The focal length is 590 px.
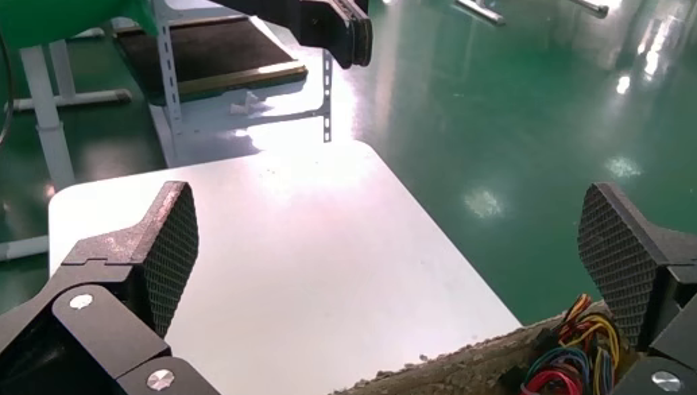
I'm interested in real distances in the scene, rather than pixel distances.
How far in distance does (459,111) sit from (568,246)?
3.081 ft

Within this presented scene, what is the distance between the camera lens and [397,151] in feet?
7.62

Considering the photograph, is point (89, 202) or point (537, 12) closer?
point (89, 202)

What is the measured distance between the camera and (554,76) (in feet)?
9.77

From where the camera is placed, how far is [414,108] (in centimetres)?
263.2

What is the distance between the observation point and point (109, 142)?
7.394 feet

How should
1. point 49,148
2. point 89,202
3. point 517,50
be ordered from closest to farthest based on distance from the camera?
point 89,202 → point 49,148 → point 517,50

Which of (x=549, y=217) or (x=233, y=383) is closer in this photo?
(x=233, y=383)

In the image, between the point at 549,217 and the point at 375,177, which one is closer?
the point at 375,177

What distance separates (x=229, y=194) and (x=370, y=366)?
0.42 metres

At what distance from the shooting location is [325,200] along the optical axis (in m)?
1.01

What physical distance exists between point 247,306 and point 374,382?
443 millimetres

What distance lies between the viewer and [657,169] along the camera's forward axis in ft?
7.61

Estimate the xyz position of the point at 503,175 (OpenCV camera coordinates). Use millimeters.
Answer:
(582, -83, 2210)

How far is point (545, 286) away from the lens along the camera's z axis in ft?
5.74

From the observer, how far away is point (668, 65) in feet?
10.30

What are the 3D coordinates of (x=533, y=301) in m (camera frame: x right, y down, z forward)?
(0.529, 0.295, 1.701)

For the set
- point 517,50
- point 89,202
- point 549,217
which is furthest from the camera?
point 517,50

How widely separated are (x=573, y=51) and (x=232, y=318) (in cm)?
297.9

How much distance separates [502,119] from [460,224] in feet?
2.66

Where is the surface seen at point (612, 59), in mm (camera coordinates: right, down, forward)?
(1452, -757, 3180)

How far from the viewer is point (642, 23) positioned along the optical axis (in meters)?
3.66

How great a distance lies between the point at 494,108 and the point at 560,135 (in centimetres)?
32.7
